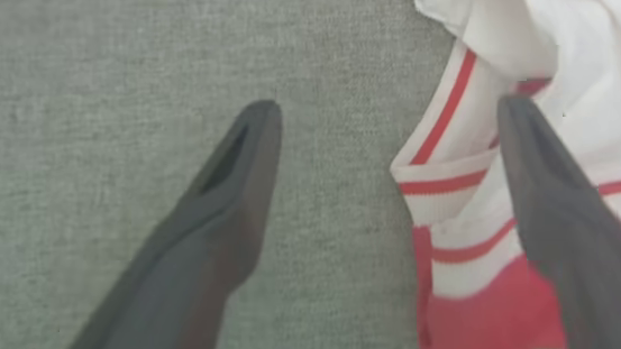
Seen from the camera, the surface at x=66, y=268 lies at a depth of 16.4 centimetres.
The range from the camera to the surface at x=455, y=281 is 14.4 centimetres.
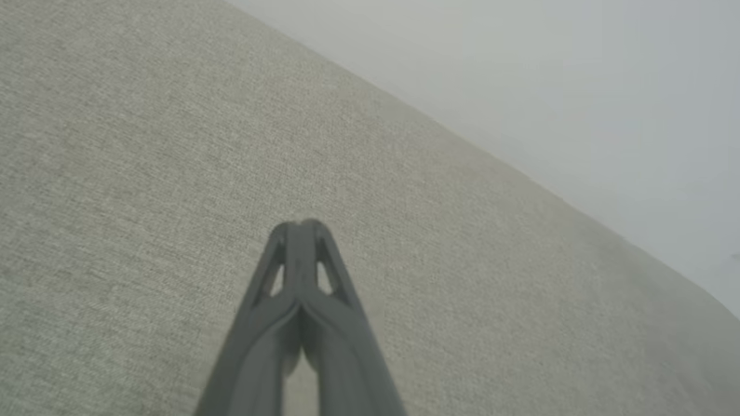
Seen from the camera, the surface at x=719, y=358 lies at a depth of 47.6 centimetres.
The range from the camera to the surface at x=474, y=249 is 32.6 centimetres.
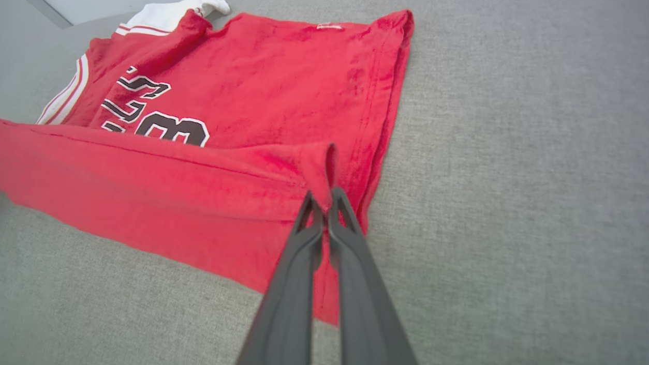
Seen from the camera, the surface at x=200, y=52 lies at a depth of 26.4 centimetres.
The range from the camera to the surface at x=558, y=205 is 14.1 centimetres.
